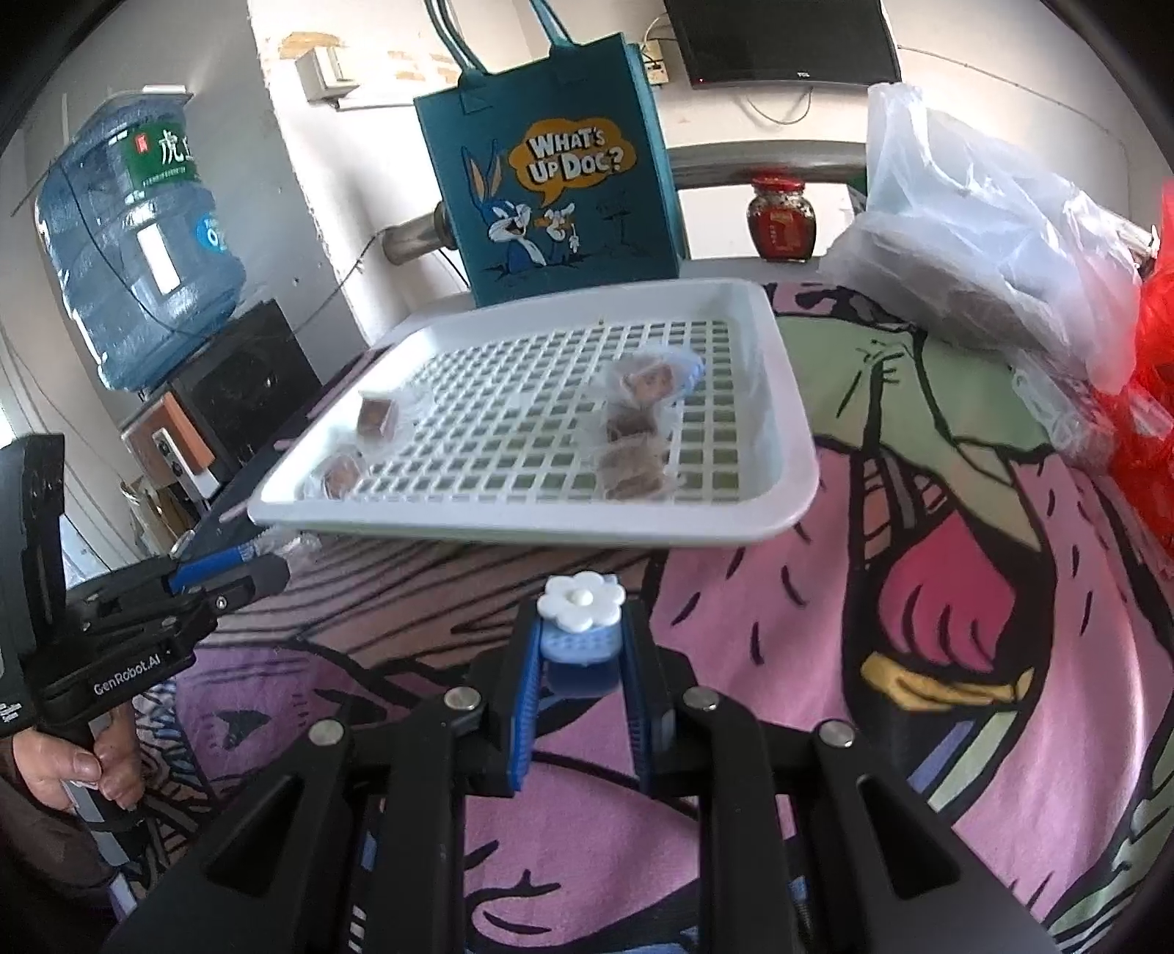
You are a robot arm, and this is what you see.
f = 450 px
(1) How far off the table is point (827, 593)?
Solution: 0.0 cm
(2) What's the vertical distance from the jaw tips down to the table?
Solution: 3.0 cm
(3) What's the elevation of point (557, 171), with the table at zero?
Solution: 13.6 cm
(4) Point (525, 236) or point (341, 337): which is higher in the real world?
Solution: point (525, 236)
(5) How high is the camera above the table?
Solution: 14.2 cm
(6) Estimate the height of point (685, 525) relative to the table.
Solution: 3.4 cm
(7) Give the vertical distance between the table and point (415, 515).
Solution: 3.7 cm
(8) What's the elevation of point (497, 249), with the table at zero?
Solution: 6.2 cm
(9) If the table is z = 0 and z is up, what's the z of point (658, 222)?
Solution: 5.9 cm
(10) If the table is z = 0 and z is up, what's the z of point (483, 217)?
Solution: 10.6 cm
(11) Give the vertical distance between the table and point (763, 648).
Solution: 0.0 cm
